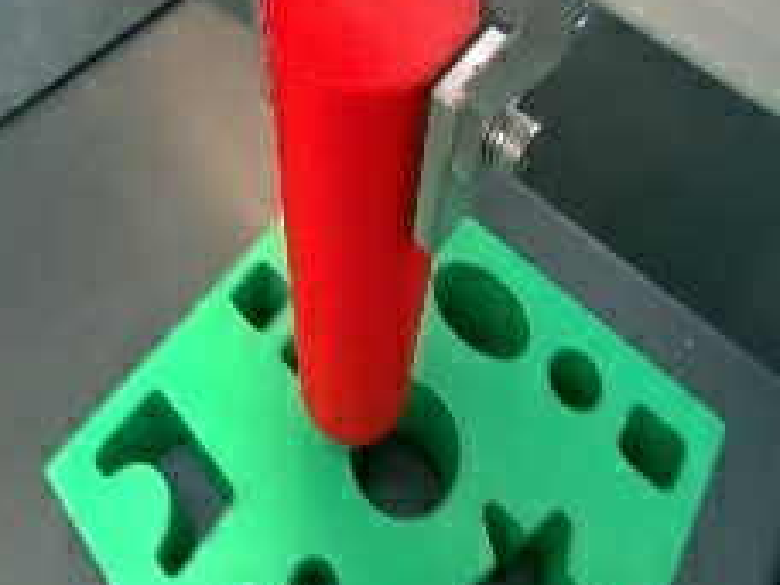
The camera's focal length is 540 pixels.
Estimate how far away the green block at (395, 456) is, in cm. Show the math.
Actual size ≈ 30.6 cm
Edge pixels: (56, 456), (716, 456)
Apparent size = 716 - 56 = 660 px
Distance from the camera = focal length · actual size / apparent size = 540 · 30.6 / 660 = 25.0 cm
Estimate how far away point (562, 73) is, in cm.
33.2
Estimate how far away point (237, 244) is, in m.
0.36
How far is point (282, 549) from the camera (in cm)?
22.7
